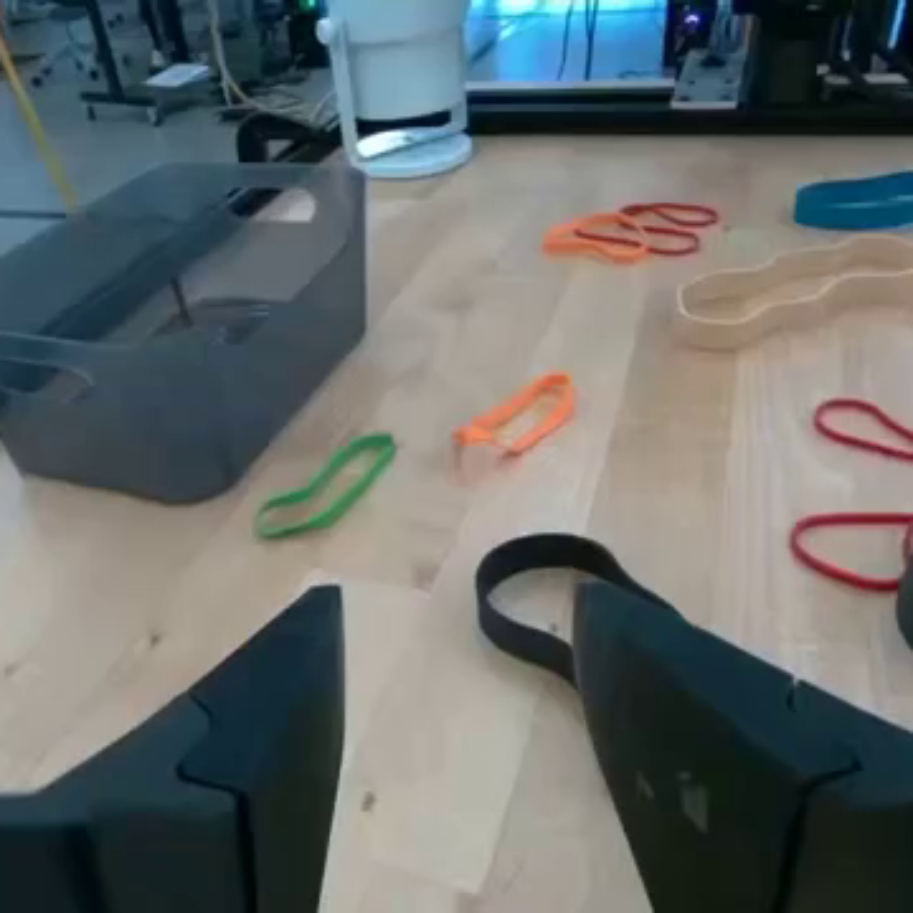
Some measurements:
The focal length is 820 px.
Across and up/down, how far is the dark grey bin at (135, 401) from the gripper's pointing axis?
104 millimeters left, 30 millimeters down.

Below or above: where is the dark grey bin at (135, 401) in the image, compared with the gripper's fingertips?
Above.

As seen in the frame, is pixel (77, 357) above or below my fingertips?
Above.

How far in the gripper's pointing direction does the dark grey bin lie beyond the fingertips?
About 208 millimeters.

